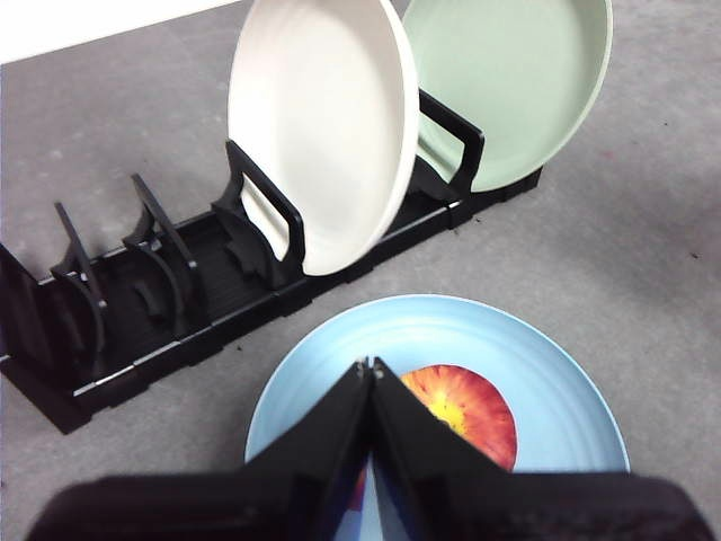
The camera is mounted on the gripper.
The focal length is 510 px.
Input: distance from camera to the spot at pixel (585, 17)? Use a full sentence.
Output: Seen from the camera, the spot at pixel (585, 17) lies at a depth of 36.4 cm.
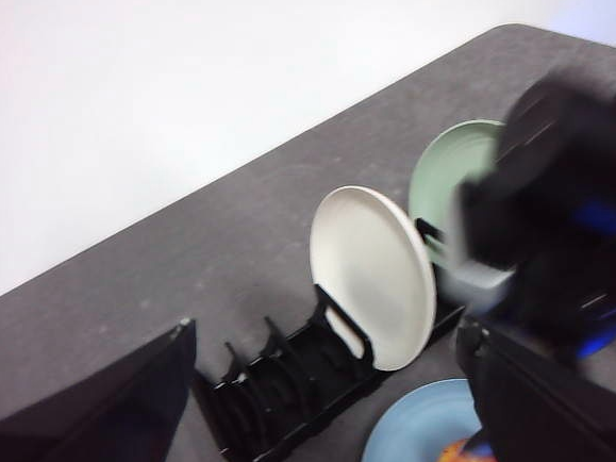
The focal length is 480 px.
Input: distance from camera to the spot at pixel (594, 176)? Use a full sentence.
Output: Seen from the camera, the spot at pixel (594, 176) lies at a depth of 16.6 cm.
